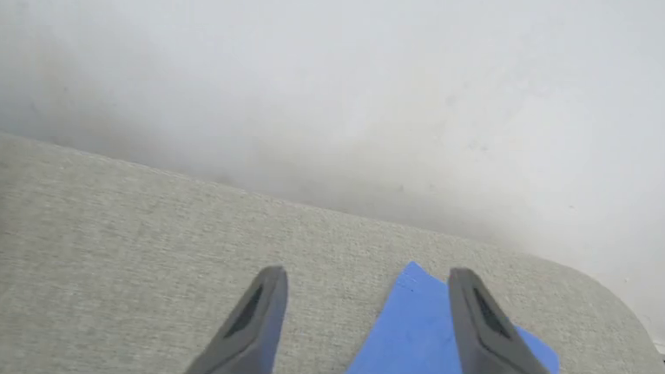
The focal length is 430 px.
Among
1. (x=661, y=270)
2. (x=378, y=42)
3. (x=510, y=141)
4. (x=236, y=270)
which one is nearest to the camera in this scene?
(x=236, y=270)

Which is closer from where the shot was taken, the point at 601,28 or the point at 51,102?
the point at 601,28

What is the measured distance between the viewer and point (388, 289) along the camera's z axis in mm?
251

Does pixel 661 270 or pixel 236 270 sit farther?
pixel 661 270

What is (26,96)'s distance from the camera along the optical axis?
1.086ft

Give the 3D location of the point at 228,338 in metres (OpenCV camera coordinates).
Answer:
(-0.021, 0.030, 0.085)

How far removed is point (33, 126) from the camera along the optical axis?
35.2cm

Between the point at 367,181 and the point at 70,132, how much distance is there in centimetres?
23.9

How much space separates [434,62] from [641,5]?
0.121m

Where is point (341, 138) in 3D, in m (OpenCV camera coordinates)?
(0.008, -0.037, 0.338)

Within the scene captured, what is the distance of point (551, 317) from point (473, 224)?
0.138m

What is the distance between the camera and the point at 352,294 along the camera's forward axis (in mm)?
240

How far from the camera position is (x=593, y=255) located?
1.412 feet

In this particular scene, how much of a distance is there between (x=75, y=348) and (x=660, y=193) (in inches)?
17.12

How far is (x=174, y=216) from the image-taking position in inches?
9.58

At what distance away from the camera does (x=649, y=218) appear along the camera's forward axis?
378 mm

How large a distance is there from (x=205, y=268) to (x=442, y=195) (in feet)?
0.747

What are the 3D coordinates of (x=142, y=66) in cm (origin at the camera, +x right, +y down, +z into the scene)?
(-12.6, -8.0, 30.4)

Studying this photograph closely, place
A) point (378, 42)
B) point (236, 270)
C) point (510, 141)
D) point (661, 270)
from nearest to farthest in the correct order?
point (236, 270) → point (378, 42) → point (510, 141) → point (661, 270)

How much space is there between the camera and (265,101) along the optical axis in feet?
1.040

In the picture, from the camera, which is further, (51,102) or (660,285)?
(660,285)

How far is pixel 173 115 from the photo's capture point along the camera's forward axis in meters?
0.334

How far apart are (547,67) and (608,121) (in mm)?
73
